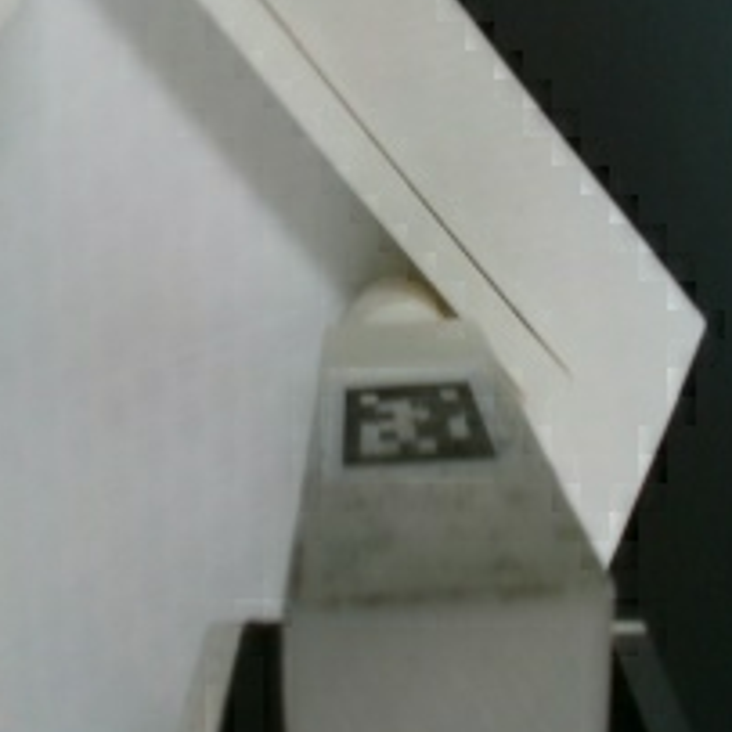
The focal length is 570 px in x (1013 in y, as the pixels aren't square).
| spatial distance point (665, 539) to point (445, 73) (cm) | 9 |
| point (665, 539) depth (cm) | 15 |
| depth reading for point (701, 535) (cm) | 15 |
| d(point (142, 128), point (351, 200)) (cm) | 5 |
| estimated depth of point (445, 73) (cm) | 10 |
